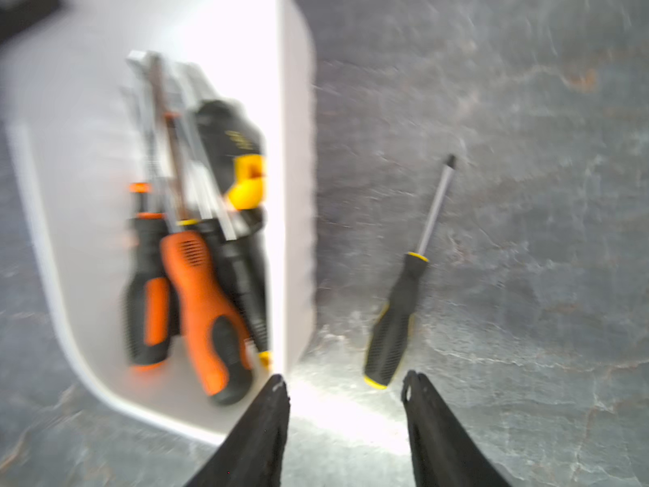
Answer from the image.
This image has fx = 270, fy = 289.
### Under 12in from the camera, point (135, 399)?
Yes.

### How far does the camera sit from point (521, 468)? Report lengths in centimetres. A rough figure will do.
16cm.

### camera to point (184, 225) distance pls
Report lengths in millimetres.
193mm.

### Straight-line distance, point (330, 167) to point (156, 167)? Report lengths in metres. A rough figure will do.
0.12m.

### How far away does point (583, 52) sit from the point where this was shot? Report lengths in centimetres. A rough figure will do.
18cm.

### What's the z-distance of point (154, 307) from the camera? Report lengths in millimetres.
187mm.

